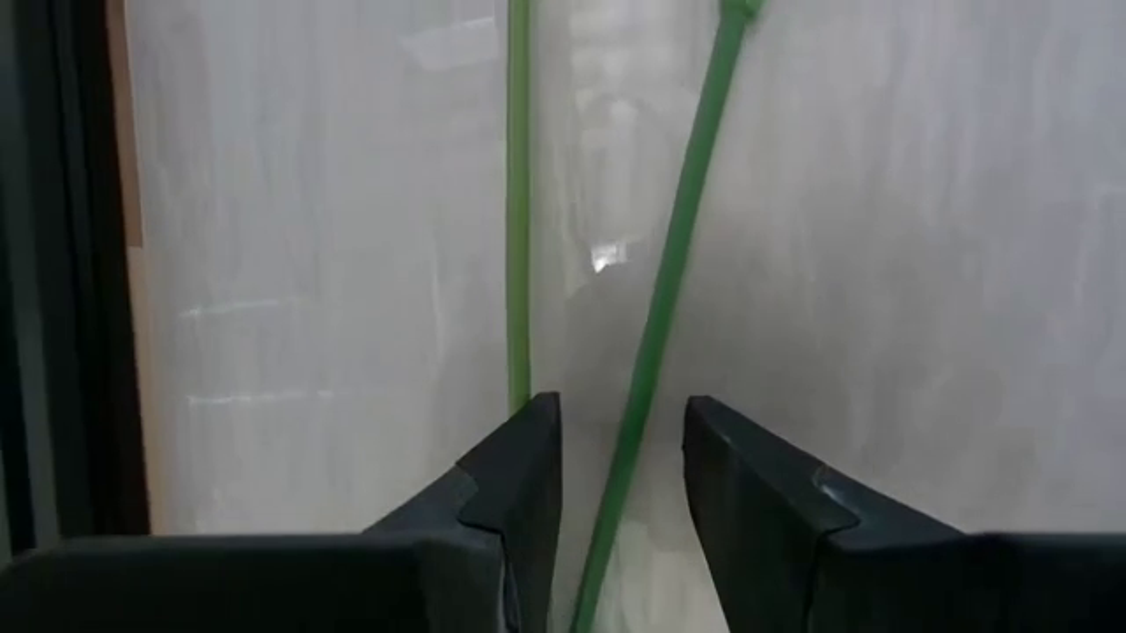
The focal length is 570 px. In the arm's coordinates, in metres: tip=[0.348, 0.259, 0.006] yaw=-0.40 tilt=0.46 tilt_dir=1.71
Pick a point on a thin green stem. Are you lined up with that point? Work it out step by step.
Thin green stem: at (660, 334)
Going straight down, the gripper lands at: (621, 421)
Offset right in the picture ≈ 0.008 m
Offset up in the picture ≈ 0.017 m
Picture right, in the arm's axes = (cos(yaw), sin(yaw)) = (cos(-0.40), sin(-0.40)) = (0.921, -0.389)
Picture up, in the arm's axes = (-sin(yaw), cos(yaw)) = (0.389, 0.921)
Move = offset right × picture right + offset up × picture up = 0.008 × (0.921, -0.389) + 0.017 × (0.389, 0.921) = (0.014, 0.013) m
New position = tip + move = (0.348, 0.259) + (0.014, 0.013) = (0.362, 0.272) m
Distance to move = √(0.014² + 0.013²) = 0.019 m
Lined up (within 0.02 m)? 0.019 < 0.02, so yes
